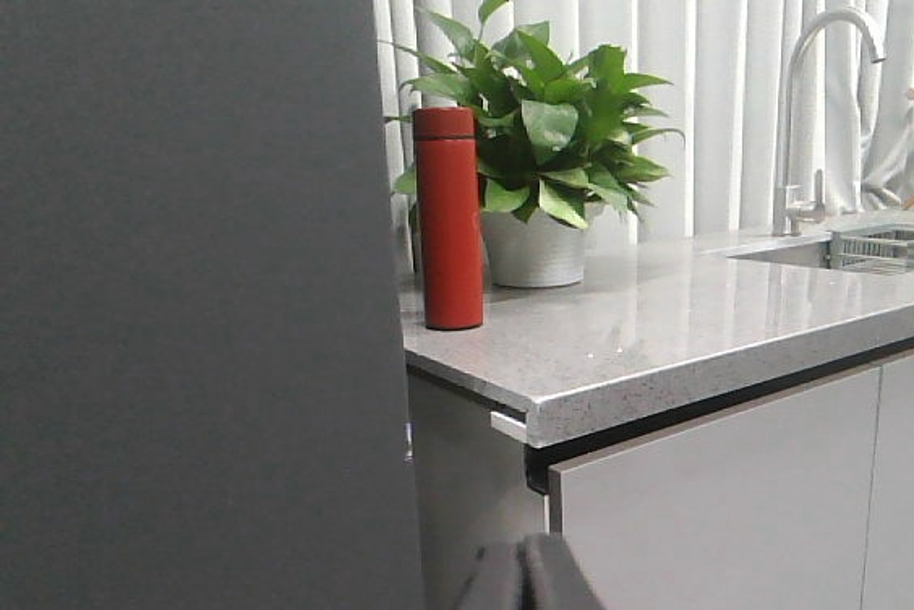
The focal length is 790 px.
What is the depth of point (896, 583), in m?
1.091
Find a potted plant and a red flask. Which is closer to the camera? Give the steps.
Potted plant: at (535, 148), depth: about 100.3 cm
Red flask: at (449, 216), depth: about 87.5 cm
Comparison: 87.5 < 100.3
Closer to the camera: red flask
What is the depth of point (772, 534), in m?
0.899
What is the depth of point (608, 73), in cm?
105.8
